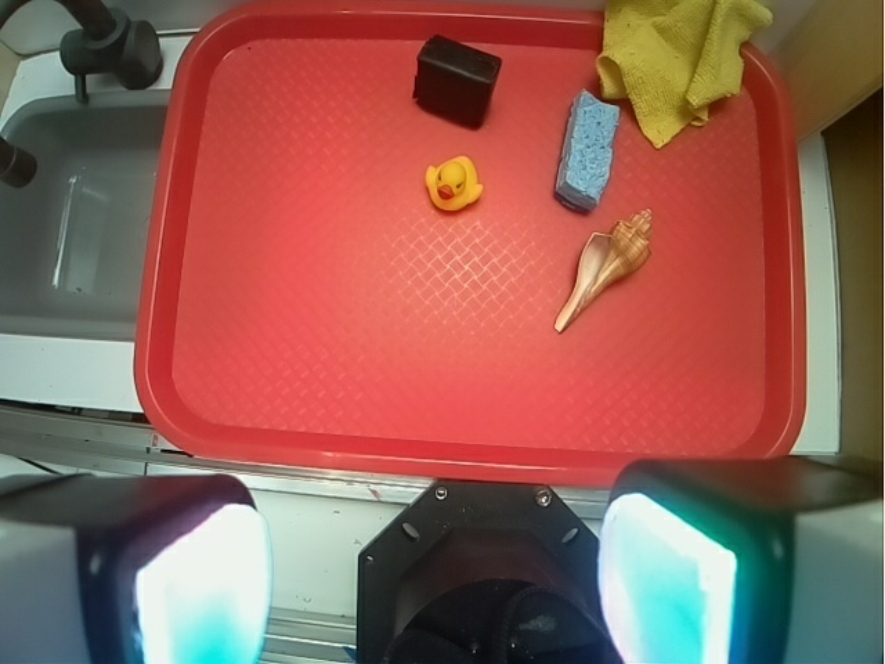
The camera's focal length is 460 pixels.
From where the picture was taken, the black box is about 26 cm away.
In real life, the blue sponge is about 7 cm long.
The yellow cloth has a depth from the camera of 27 cm.
Edge to edge, the blue sponge spans 3 cm.
Judging by eye, the yellow rubber duck is 27 cm from the camera.
